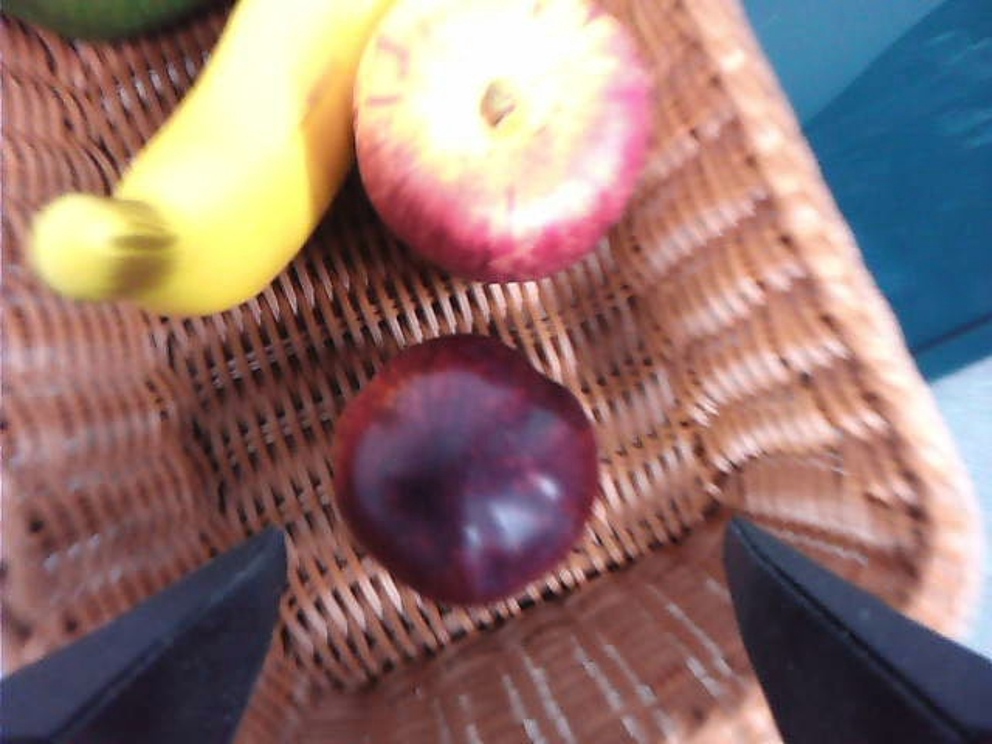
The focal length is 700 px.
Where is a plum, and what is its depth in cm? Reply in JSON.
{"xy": [464, 467], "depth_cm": 13.7}
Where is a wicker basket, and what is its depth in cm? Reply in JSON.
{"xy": [806, 355], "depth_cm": 16.9}
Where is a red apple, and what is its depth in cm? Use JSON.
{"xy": [499, 130], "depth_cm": 14.8}
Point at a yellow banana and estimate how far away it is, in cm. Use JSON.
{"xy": [217, 172], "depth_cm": 14.4}
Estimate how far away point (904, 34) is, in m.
0.240
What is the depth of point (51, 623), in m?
0.136
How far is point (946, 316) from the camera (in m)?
0.225
